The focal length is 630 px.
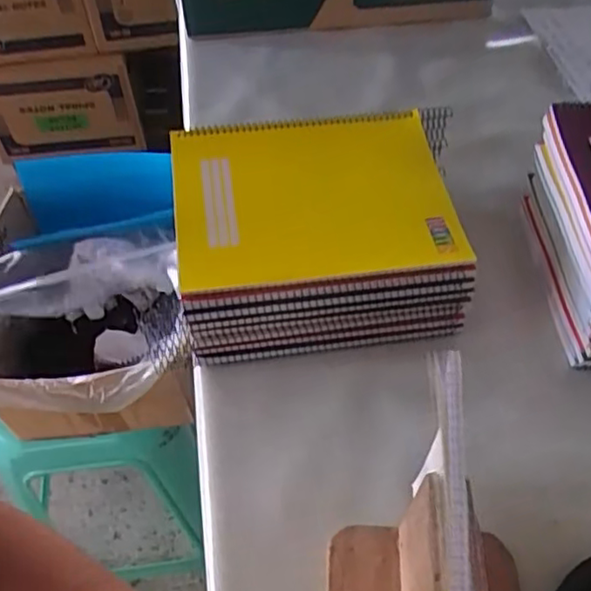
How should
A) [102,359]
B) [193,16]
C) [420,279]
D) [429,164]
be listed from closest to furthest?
[420,279]
[429,164]
[102,359]
[193,16]

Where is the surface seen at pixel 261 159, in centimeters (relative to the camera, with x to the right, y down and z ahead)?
(-3.4, -13.5, 63.7)

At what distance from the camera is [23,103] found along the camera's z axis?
146.4 cm

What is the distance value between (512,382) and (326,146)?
0.29m

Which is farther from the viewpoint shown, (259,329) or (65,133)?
(65,133)

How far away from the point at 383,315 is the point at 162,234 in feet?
1.12

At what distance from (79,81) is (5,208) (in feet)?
2.45

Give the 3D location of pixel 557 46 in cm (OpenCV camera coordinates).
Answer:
(32.7, -31.0, 78.7)

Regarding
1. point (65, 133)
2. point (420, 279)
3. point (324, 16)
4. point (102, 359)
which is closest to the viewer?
point (420, 279)

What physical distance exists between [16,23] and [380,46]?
871 mm

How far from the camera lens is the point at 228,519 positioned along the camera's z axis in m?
0.51

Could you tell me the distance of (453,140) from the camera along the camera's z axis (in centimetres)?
72.4

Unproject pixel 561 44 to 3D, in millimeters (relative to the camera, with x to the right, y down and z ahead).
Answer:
(331, -312, 784)

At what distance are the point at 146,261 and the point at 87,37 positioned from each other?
0.85 m

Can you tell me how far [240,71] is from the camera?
0.83 metres

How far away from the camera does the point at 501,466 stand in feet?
1.64

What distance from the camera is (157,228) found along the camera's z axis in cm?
77.1

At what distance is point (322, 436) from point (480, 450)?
13.1cm

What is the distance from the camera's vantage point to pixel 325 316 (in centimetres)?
54.0

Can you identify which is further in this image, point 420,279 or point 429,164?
point 429,164

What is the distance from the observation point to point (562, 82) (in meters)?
0.76

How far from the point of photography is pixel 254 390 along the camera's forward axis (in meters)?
0.56
